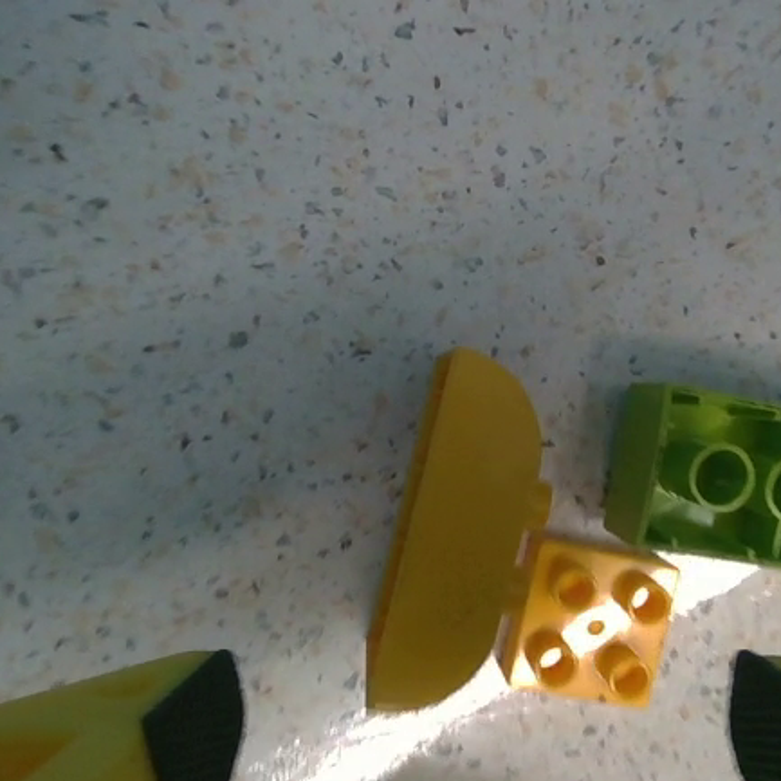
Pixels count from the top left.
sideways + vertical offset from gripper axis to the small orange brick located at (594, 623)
Move the gripper 0.9 inches to the right and 1.1 inches down.
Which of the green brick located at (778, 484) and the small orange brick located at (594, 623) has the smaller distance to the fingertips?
My pick is the small orange brick.
